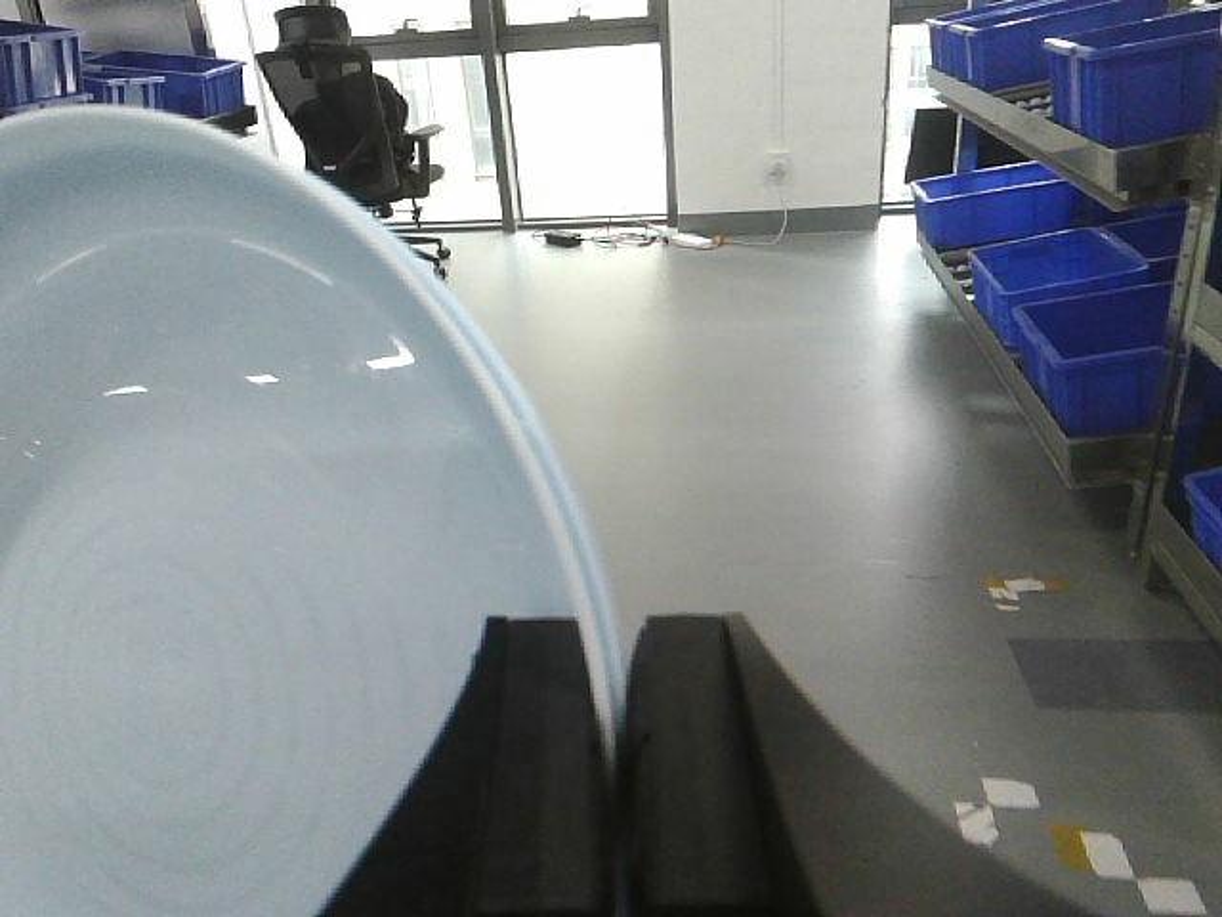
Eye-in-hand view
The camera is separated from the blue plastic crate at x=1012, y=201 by 303.4 cm.
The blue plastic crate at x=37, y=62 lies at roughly 233.6 cm from the camera.
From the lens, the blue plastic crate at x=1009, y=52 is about 248.4 cm away.
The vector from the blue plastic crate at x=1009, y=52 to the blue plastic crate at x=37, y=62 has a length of 243.4 cm.
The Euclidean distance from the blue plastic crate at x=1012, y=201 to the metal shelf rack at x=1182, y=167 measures 140.5 cm.
